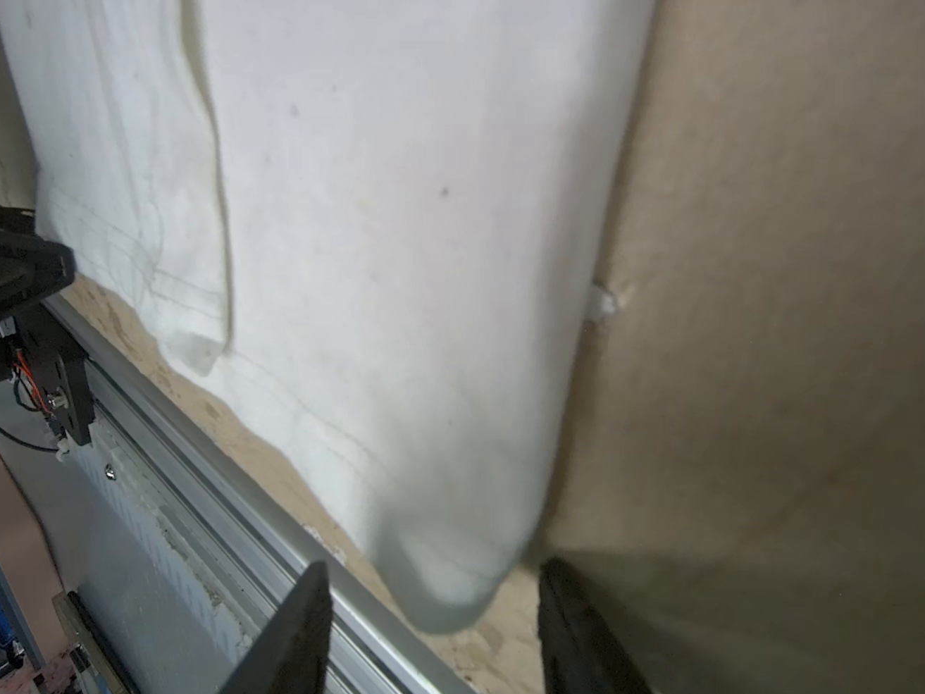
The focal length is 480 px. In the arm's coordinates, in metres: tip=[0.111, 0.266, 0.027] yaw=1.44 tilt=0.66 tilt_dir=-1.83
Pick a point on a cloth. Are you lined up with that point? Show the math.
Cloth: at (325, 94)
Where the gripper would land if it went straight down: (461, 551)
Offset right in the image ≈ -0.028 m
Offset up in the image ≈ 0.085 m
Image right, in the arm's axes = (cos(yaw), sin(yaw)) = (cos(1.44), sin(1.44)) = (0.130, 0.991)
Image up, in the arm's axes = (-sin(yaw), cos(yaw)) = (-0.991, 0.130)
Move = offset right × image right + offset up × image up = -0.028 × (0.130, 0.991) + 0.085 × (-0.991, 0.130) = (-0.088, -0.017) m
Target = tip + move = (0.111, 0.266) + (-0.088, -0.017) = (0.023, 0.249) m
Length of the move = √((-0.088)² + (-0.017)²) = 0.090 m
Lined up (within 0.02 m)? 0.090 ≥ 0.02, so no
